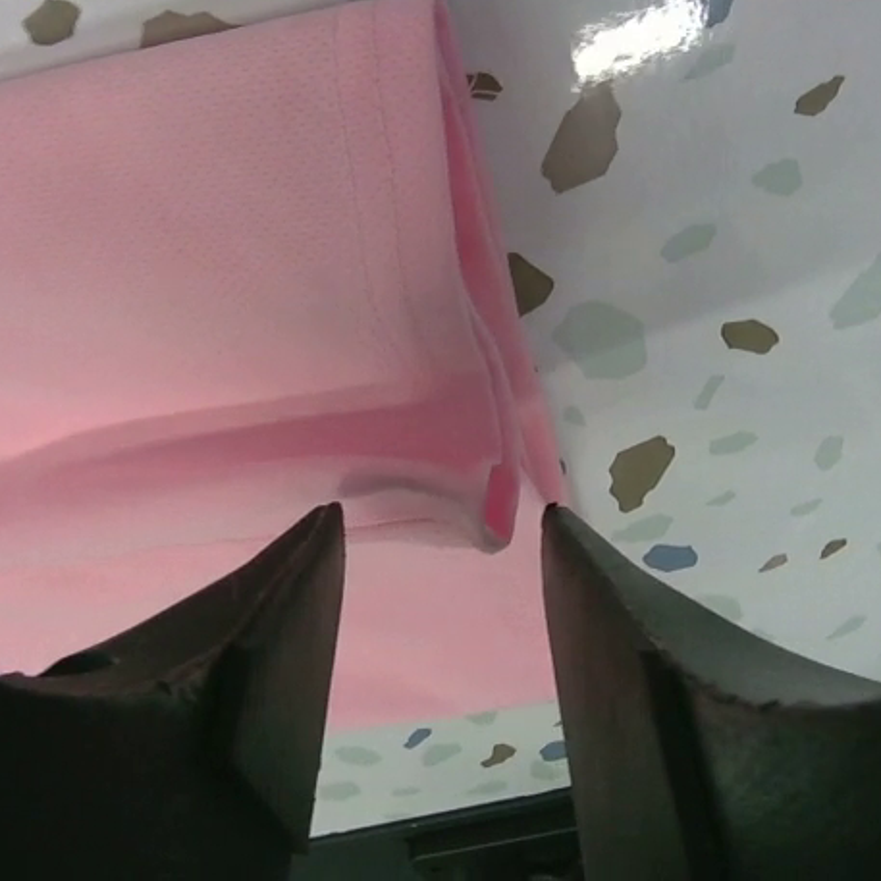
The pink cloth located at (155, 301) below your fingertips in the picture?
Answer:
No
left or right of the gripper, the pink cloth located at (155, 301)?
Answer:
Left
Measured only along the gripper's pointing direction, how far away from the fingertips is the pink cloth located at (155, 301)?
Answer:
1.3 inches
